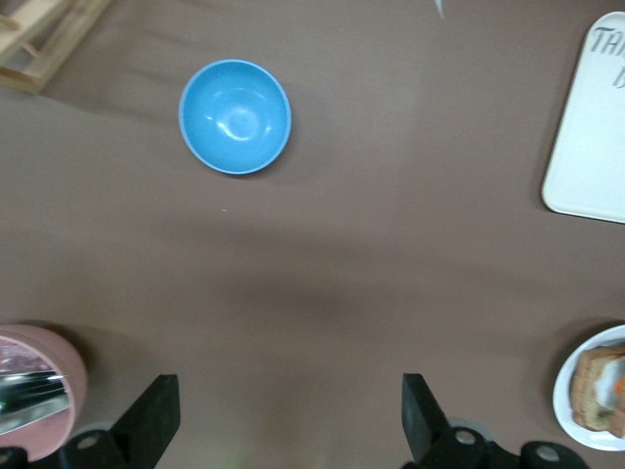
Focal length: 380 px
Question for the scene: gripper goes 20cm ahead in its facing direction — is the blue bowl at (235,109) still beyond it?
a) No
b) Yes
b
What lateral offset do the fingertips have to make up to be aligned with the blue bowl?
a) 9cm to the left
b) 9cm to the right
a
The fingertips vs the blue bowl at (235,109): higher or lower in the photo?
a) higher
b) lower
b
